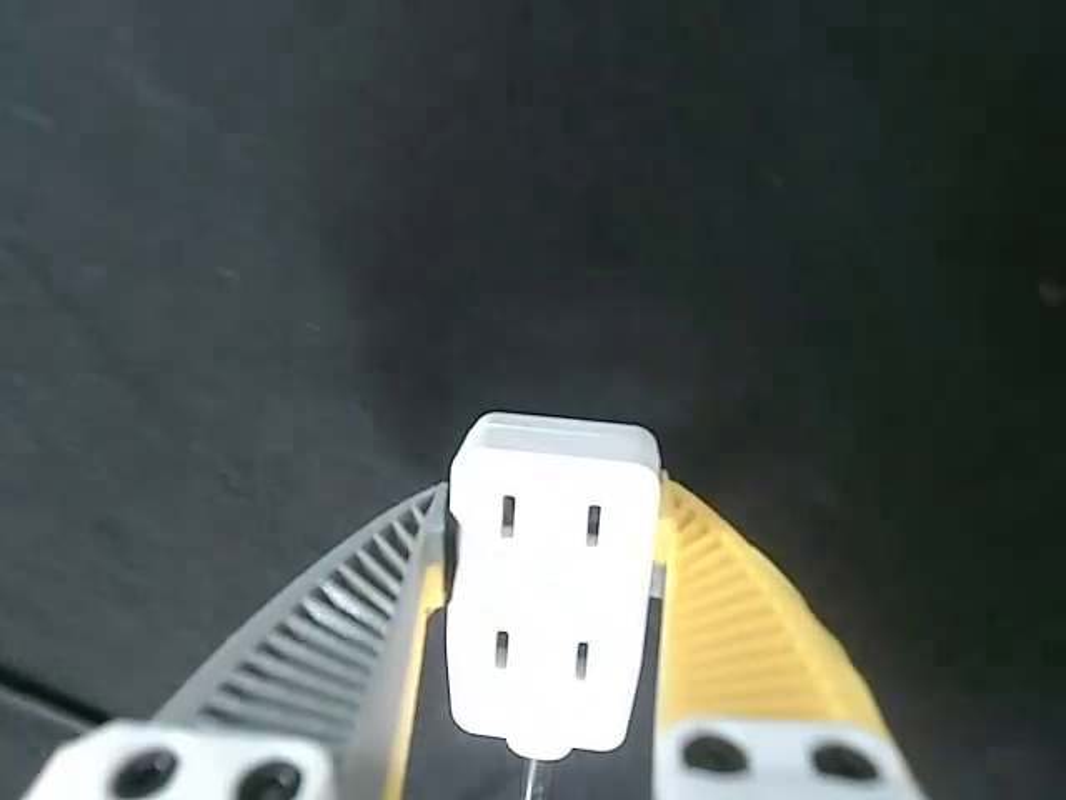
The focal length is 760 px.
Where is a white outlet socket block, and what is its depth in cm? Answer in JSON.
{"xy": [553, 500], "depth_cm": 11.0}
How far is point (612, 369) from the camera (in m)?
0.126
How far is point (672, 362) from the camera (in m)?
0.125
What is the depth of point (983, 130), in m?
0.108
